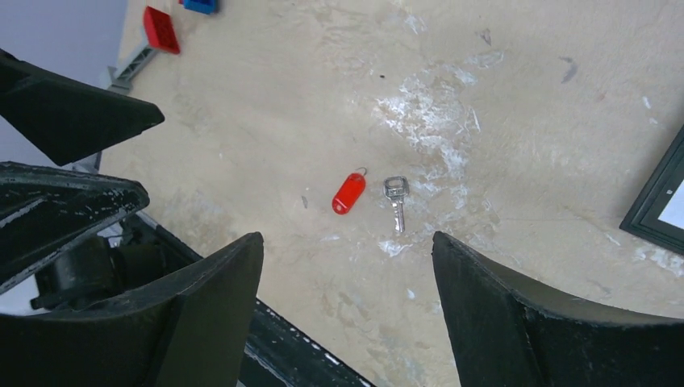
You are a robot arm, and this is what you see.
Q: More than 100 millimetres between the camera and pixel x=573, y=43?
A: Yes.
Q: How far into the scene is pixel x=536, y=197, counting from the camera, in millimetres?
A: 279 millimetres.
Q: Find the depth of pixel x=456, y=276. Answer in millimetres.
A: 114 millimetres.
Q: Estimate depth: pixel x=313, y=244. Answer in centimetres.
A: 38.9 centimetres.
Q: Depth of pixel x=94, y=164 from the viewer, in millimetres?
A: 647 millimetres.
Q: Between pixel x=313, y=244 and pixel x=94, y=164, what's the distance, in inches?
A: 20.4 inches.
